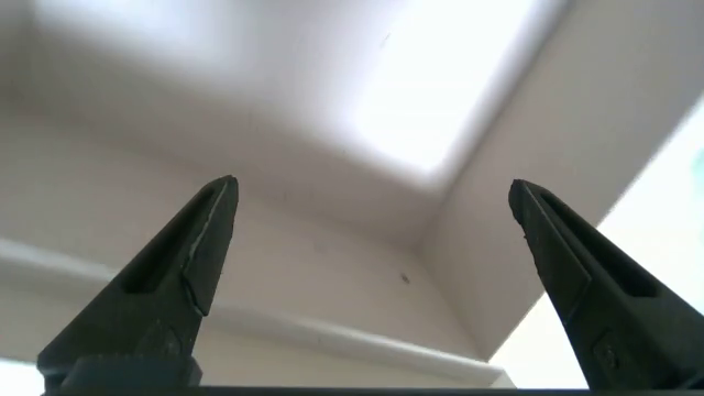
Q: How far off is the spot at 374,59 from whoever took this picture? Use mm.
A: Approximately 275 mm.
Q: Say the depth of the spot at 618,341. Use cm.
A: Approximately 8 cm.
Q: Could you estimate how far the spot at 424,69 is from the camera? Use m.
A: Approximately 0.28 m.
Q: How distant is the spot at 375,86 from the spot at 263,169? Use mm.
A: Approximately 113 mm.
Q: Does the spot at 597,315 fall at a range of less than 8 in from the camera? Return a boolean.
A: True
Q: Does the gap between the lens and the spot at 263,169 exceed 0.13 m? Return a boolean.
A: True
